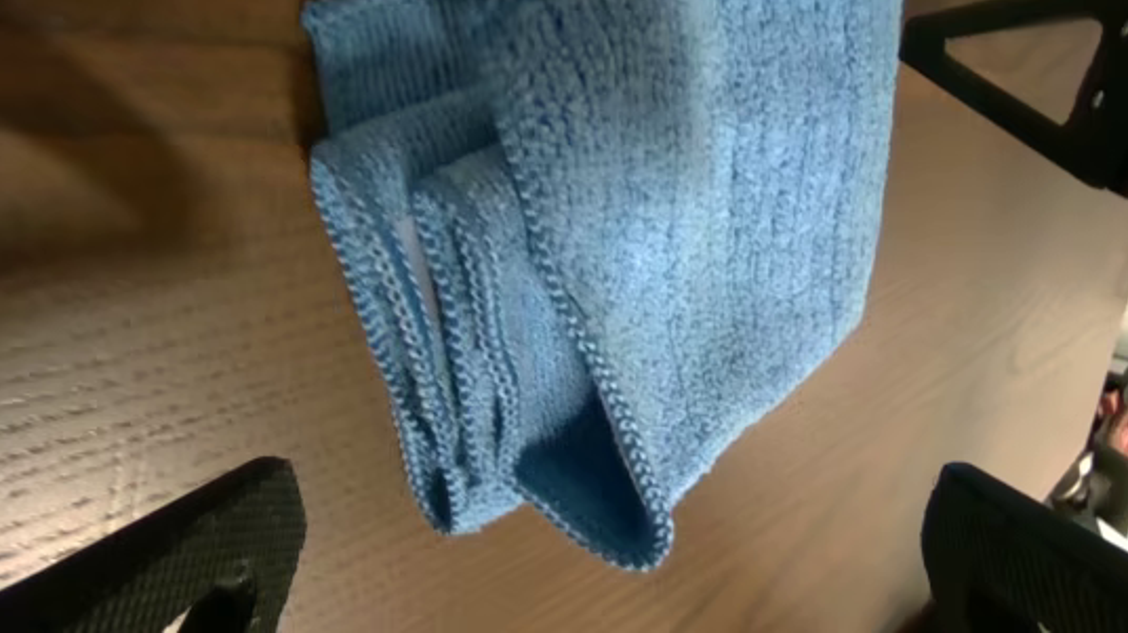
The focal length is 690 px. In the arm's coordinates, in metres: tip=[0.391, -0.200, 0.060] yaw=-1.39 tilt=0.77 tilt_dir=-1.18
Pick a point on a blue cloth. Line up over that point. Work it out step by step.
Blue cloth: pixel (598, 158)
Spot straight below the gripper: (432, 382)
Gap right in the image ≈ 0.030 m
Gap up in the image ≈ 0.039 m
Image right, in the arm's axes = (cos(yaw), sin(yaw)) = (cos(-1.39), sin(-1.39)) = (0.180, -0.984)
Image up, in the arm's axes = (-sin(yaw), cos(yaw)) = (0.984, 0.180)
Move = gap right × image right + gap up × image up = 0.030 × (0.180, -0.984) + 0.039 × (0.984, 0.180) = (0.044, -0.022) m
Target = tip + move = (0.391, -0.200) + (0.044, -0.022) = (0.435, -0.222) m
Distance to move = √(0.044² + (-0.022)²) = 0.049 m
Lined up before the move (within 0.02 m)? 0.049 ≥ 0.02, so no
